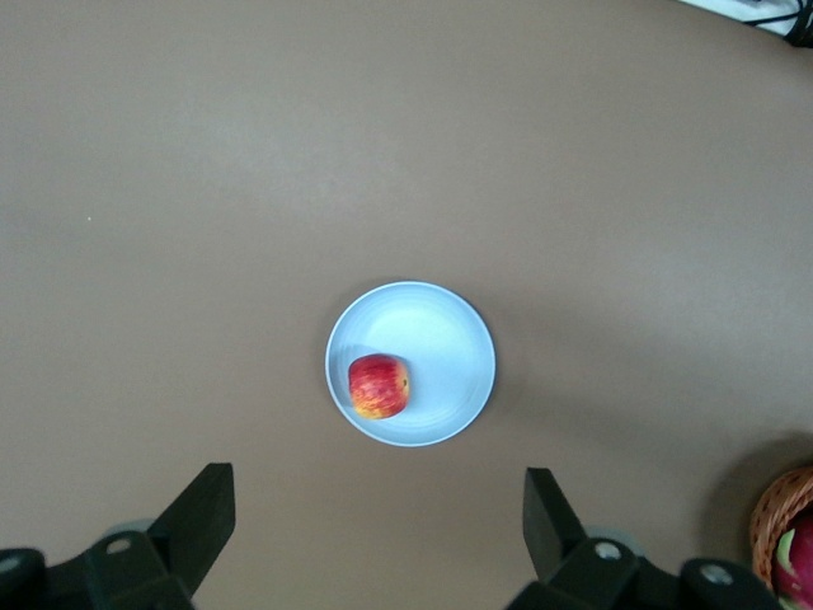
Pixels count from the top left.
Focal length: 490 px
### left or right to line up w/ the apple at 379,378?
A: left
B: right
A

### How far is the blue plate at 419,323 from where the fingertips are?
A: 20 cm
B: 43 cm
B

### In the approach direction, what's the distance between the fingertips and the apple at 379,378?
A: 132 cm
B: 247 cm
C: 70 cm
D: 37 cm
D

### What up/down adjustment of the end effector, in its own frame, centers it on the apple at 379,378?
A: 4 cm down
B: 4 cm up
A

